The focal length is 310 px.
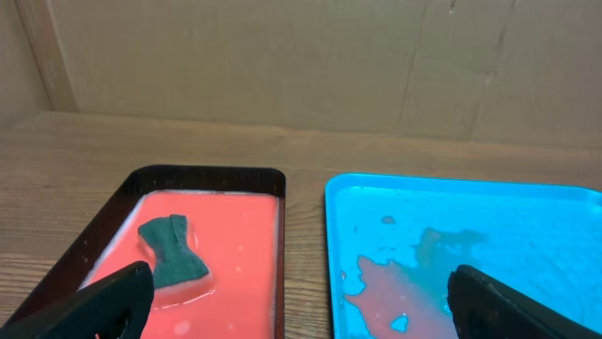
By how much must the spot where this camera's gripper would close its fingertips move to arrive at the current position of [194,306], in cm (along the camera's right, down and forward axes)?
(-9.3, 8.4, 16.8)

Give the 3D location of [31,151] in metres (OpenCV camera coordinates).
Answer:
(-0.437, -0.031, 0.486)

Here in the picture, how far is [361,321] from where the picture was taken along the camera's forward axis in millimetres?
261

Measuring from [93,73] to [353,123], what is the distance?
1.733 feet

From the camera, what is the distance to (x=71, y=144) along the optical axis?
51.1cm

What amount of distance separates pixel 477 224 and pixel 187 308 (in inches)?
13.61

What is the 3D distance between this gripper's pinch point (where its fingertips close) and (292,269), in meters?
0.224

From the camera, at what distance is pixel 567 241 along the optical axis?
0.364 meters

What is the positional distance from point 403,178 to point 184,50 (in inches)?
17.89

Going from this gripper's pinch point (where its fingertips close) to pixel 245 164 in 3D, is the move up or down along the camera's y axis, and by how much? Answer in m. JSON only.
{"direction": "up", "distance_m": 0.043}

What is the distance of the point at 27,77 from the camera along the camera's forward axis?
1.947 ft

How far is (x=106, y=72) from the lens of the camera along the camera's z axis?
23.61 inches

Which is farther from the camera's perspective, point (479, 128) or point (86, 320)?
point (479, 128)

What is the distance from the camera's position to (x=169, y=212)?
36.5 centimetres

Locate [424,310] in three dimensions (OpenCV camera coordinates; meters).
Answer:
(0.110, 0.126, 0.273)

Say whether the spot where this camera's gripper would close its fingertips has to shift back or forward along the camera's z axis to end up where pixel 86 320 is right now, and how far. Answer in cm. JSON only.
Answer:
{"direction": "back", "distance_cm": 2.9}

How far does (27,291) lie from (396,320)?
32.8 centimetres

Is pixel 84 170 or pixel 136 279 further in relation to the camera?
pixel 84 170

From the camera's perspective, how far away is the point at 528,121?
0.589 metres

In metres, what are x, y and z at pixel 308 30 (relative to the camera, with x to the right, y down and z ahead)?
(0.009, -0.246, 0.537)

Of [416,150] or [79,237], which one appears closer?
[79,237]

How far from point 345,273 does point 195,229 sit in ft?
0.567

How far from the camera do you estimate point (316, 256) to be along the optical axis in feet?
1.074

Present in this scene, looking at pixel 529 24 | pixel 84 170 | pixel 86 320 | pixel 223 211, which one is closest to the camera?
pixel 86 320

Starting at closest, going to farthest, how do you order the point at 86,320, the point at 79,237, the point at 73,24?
the point at 86,320
the point at 79,237
the point at 73,24

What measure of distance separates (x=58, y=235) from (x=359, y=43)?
518 millimetres

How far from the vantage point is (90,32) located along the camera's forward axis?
1.850 ft
